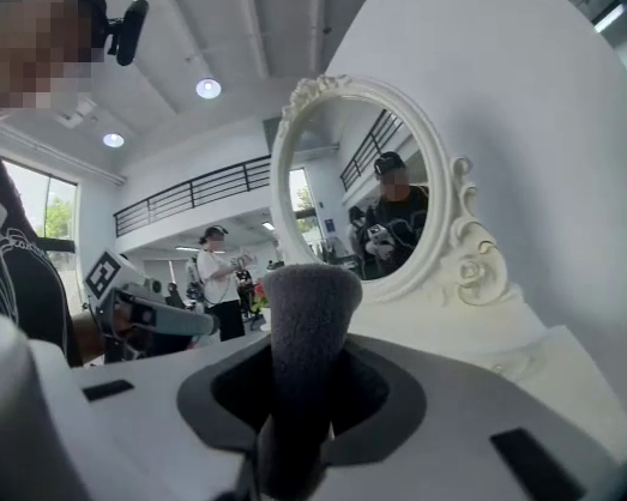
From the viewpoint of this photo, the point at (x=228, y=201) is 13 ft away.
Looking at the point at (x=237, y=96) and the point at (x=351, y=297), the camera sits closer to the point at (x=351, y=297).
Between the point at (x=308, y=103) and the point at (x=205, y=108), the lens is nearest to the point at (x=308, y=103).
